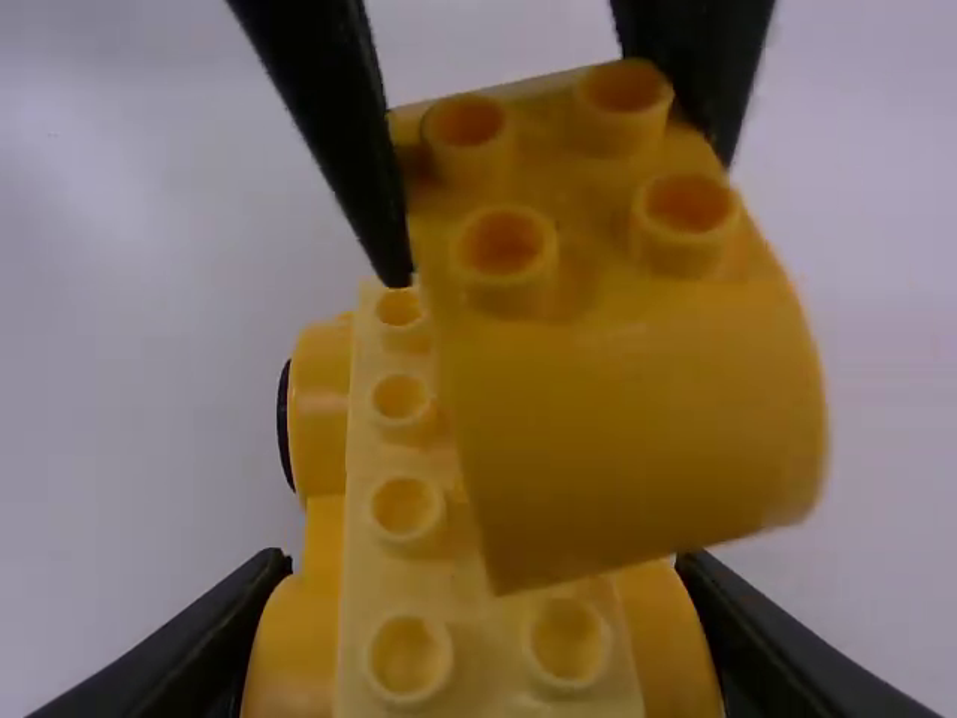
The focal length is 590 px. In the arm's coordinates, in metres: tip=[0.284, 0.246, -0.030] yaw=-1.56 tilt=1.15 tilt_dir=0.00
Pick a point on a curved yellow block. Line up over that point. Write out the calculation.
Curved yellow block: at (317, 400)
Spot straight below the gripper: (484, 580)
Gap right in the picture ≈ -0.025 m
Gap up in the picture ≈ 0.018 m
Picture right, in the arm's axes = (cos(yaw), sin(yaw)) = (cos(-1.56), sin(-1.56)) = (0.011, -1.000)
Picture up, in the arm's axes = (-sin(yaw), cos(yaw)) = (1.000, 0.011)
Move = gap right × picture right + gap up × picture up = -0.025 × (0.011, -1.000) + 0.018 × (1.000, 0.011) = (0.018, 0.025) m
Target = tip + move = (0.284, 0.246) + (0.018, 0.025) = (0.302, 0.271) m
Length of the move = √(0.018² + 0.025²) = 0.031 m
Lined up before the move (within 0.02 m)? 0.031 ≥ 0.02, so no
